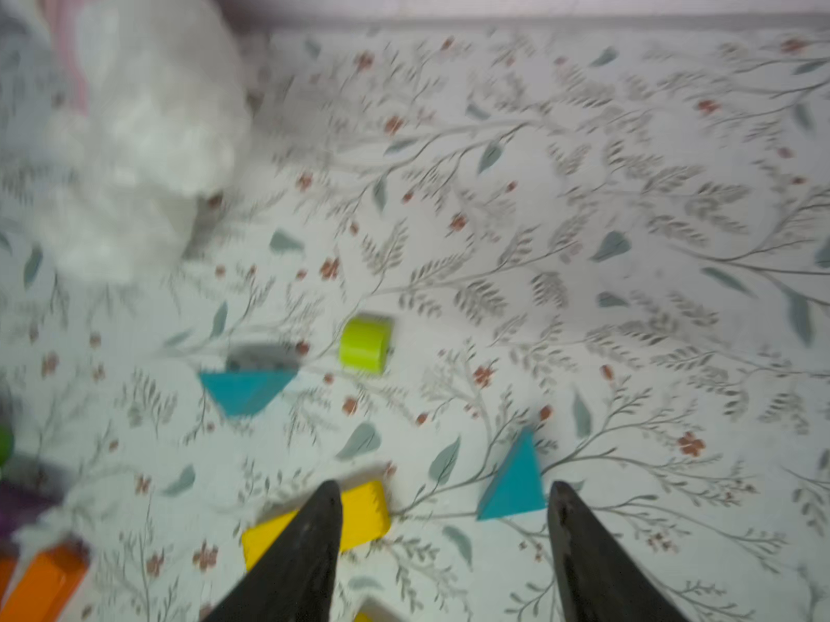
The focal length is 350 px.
Please work out how wide the lime cylinder at (365, 344) is.
=> ~3.4 centimeters.
Which of the teal triangle at (514, 481) and the lime cylinder at (365, 344) is at the front, depth-wise?
=> The teal triangle.
How far does the camera sit from the yellow bar at (367, 514)?
=> ~21.6 centimeters.
